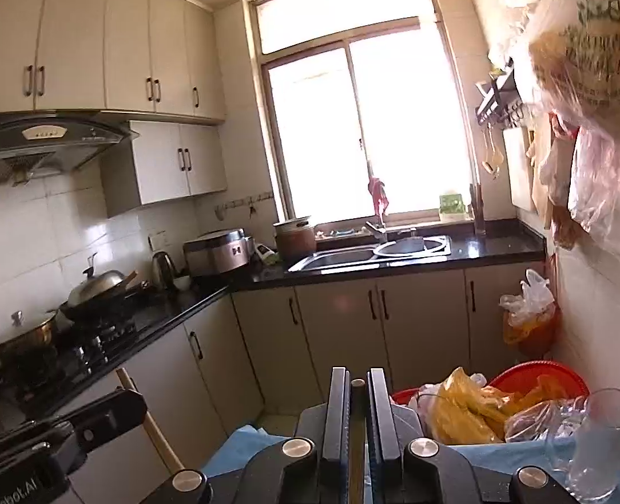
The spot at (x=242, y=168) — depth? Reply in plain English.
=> 2.13 m or so.
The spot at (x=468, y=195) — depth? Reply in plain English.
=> 1.71 m or so.
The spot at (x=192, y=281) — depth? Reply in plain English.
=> 1.79 m or so.
